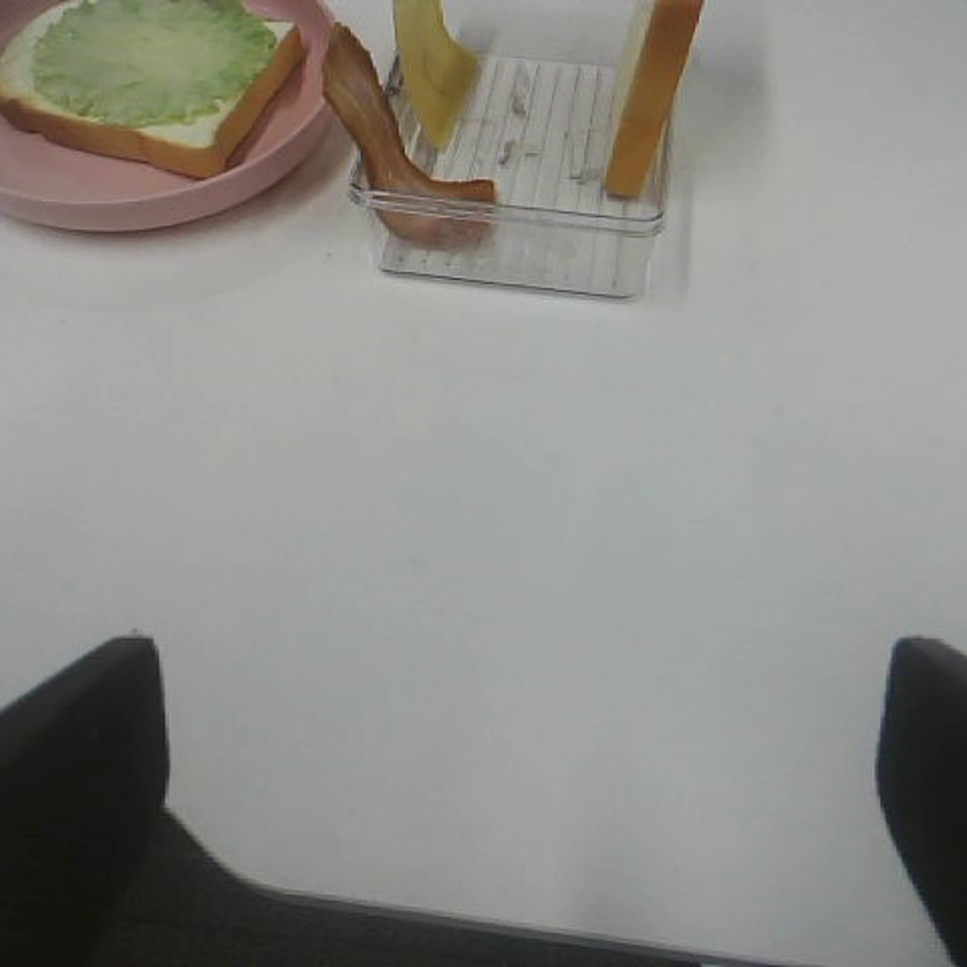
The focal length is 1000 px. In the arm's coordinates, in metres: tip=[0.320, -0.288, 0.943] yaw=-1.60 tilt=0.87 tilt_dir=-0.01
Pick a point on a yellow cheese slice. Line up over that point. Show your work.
Yellow cheese slice: at (438, 69)
Going straight down, the gripper lands at: (525, 892)
Error right in the picture ≈ -0.039 m
Error up in the picture ≈ 0.371 m
Picture right, in the arm's axes = (cos(yaw), sin(yaw)) = (cos(-1.60), sin(-1.60)) = (-0.029, -1.000)
Picture up, in the arm's axes = (-sin(yaw), cos(yaw)) = (1.000, -0.029)
Move = error right · picture right + error up · picture up = -0.039 · (-0.029, -1.000) + 0.371 · (1.000, -0.029) = (0.372, 0.028) m
New position = tip + move = (0.320, -0.288) + (0.372, 0.028) = (0.692, -0.260) m
Length of the move = √(0.372² + 0.028²) = 0.373 m
Lined up to begin with (within 0.02 m)? 0.373 ≥ 0.02, so no
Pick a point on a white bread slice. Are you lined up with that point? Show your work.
White bread slice: at (196, 150)
Going straight down, the gripper lands at: (525, 892)
Error right in the picture ≈ -0.145 m
Error up in the picture ≈ 0.309 m
Picture right, in the arm's axes = (cos(yaw), sin(yaw)) = (cos(-1.60), sin(-1.60)) = (-0.029, -1.000)
Picture up, in the arm's axes = (-sin(yaw), cos(yaw)) = (1.000, -0.029)
Move = error right · picture right + error up · picture up = -0.145 · (-0.029, -1.000) + 0.309 · (1.000, -0.029) = (0.313, 0.136) m
New position = tip + move = (0.320, -0.288) + (0.313, 0.136) = (0.633, -0.152) m
Length of the move = √(0.313² + 0.136²) = 0.341 m
Lined up (within 0.02 m)? 0.341 ≥ 0.02, so no
